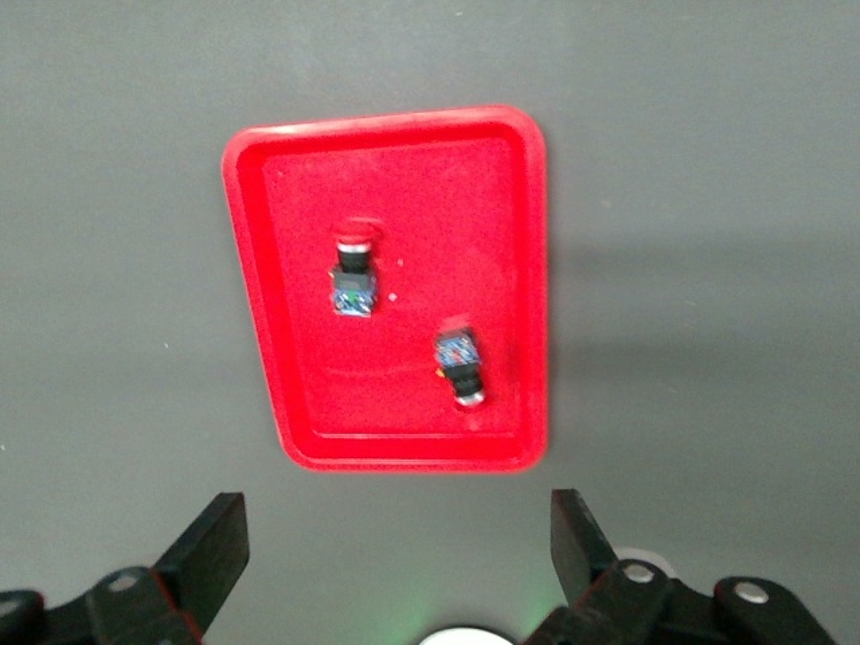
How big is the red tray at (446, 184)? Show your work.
Physical size ~ 33.3 cm
Edges: (383, 116), (388, 469)
Size in pixels = sqrt((388 - 383)**2 + (469 - 116)**2) = 353 px
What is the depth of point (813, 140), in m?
0.40
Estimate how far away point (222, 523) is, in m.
0.13
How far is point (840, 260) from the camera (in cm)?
42.9
